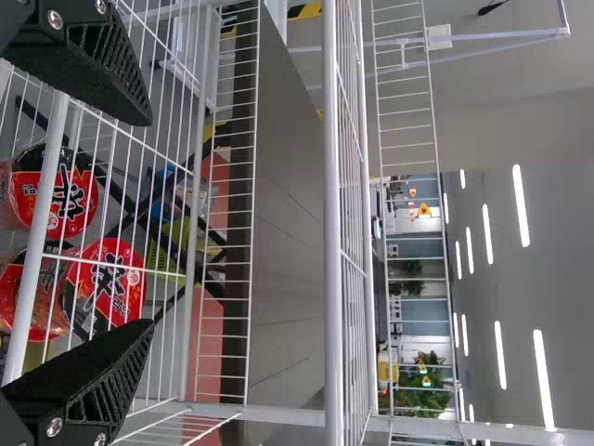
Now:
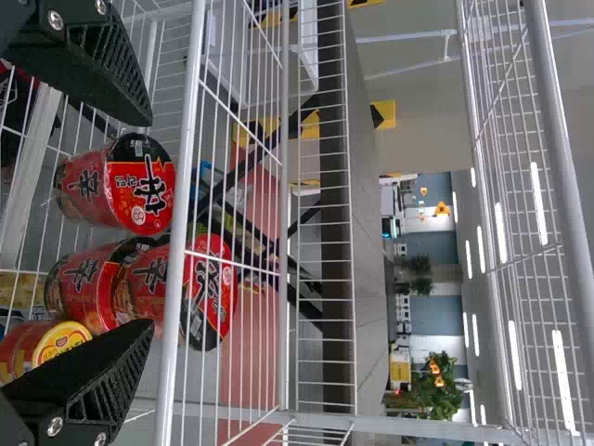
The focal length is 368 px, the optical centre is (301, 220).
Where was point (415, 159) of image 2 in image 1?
[406, 160]
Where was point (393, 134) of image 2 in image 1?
[384, 135]
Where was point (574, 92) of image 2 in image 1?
[561, 96]
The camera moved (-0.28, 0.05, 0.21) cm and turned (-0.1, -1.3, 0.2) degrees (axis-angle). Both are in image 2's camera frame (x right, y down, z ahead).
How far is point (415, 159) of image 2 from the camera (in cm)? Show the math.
Same point in image 1: (406, 160)
Lens distortion: small
Without the rotation = (406, 160) rotated by (0.1, 1.3, -0.2) degrees = (415, 159)
Parallax in x = 415 - 415 = 0 px, too small to triangulate
Depth by eye: about 203.2 cm
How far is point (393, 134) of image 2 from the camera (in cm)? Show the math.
Same point in image 1: (384, 135)
Lens distortion: small
Without the rotation = (384, 135) rotated by (0.1, 1.3, -0.2) degrees = (393, 134)
Parallax in x = 393 - 393 = 0 px, too small to triangulate
Depth by eye: about 175.2 cm
